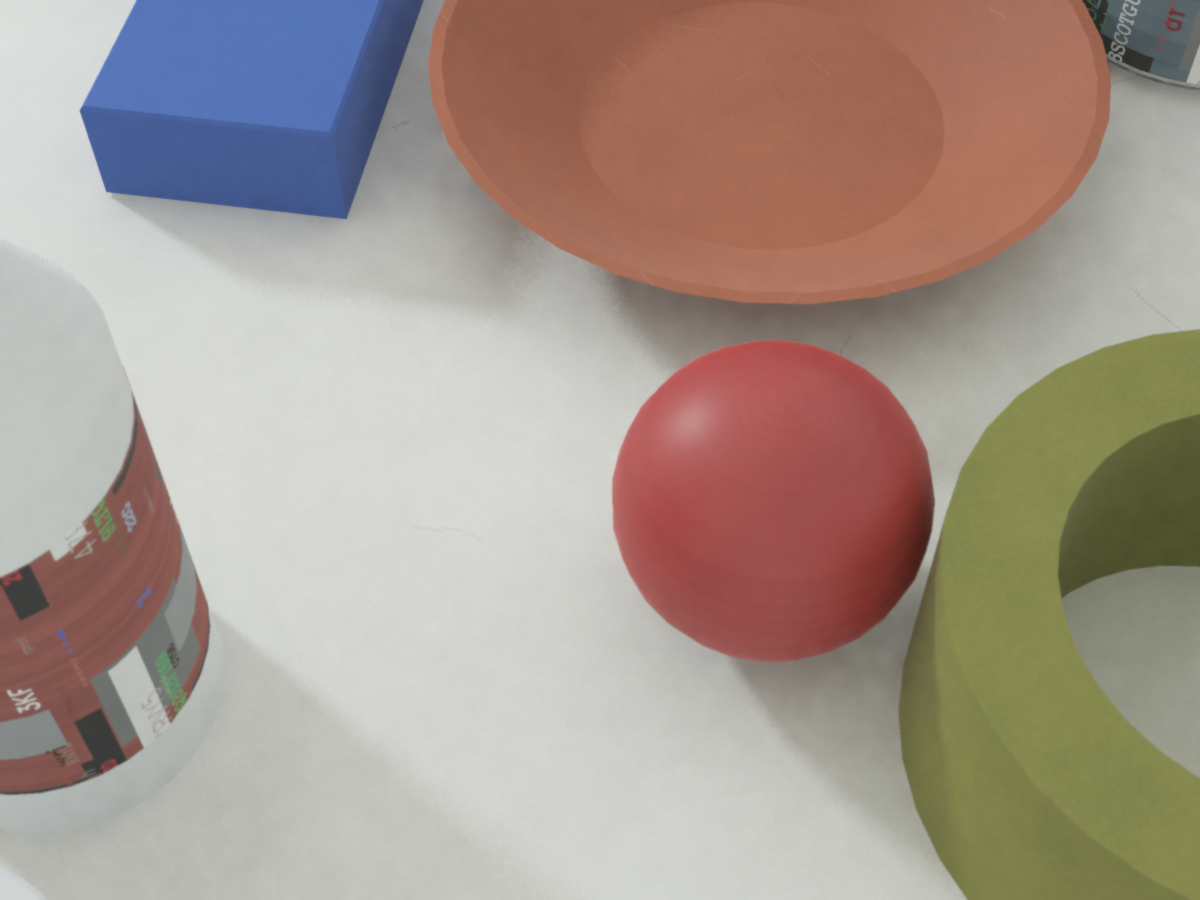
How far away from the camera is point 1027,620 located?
25.9 cm

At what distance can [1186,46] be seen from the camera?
391 millimetres

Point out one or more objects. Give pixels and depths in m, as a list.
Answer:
- plate (774, 133): 0.390 m

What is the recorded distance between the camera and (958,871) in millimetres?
280

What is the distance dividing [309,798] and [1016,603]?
0.126 m

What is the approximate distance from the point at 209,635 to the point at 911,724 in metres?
0.124

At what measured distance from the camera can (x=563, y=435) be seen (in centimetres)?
34.2

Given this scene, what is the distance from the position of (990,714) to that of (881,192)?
0.162 m

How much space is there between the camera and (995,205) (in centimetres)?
35.9

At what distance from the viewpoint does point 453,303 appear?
1.193ft

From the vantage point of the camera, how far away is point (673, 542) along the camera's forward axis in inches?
10.86

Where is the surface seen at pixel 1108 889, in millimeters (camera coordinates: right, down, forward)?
(74, 64, 243)

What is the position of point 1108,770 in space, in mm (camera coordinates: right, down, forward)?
(74, 47, 243)

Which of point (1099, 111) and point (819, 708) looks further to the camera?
point (1099, 111)

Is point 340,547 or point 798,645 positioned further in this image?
point 340,547

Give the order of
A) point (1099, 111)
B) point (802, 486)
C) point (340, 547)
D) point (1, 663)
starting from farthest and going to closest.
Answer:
point (1099, 111), point (340, 547), point (802, 486), point (1, 663)

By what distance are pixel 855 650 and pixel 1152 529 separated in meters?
0.060

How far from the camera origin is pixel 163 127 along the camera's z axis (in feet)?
1.195
